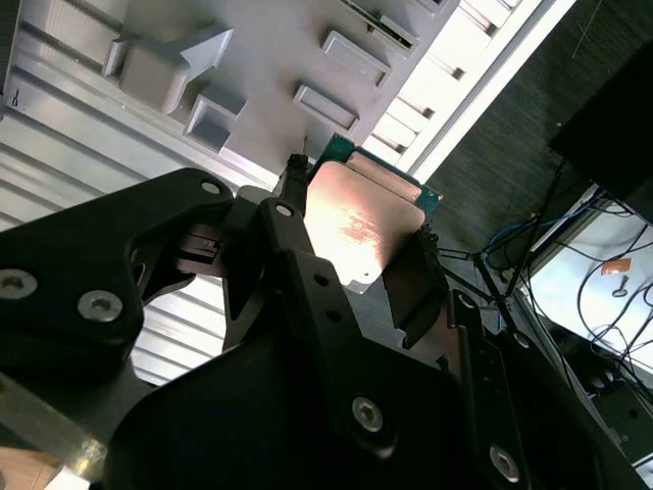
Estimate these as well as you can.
| nearest pick (the spot at (482, 232), the chip at (357, 218)) | chip at (357, 218) |
| nearest pick (the spot at (83, 98), the spot at (589, 292)) | spot at (83, 98) |
| nearest pick (the spot at (361, 102), the spot at (530, 227)) | spot at (361, 102) |
| nearest pick (the spot at (479, 292), the spot at (522, 459)) | spot at (522, 459) |
| Distance (the chip at (357, 218), the spot at (361, 102)) (inches) | 9.3 |
| Distance (the spot at (522, 459), the spot at (482, 232)) (inches) | 57.9 |
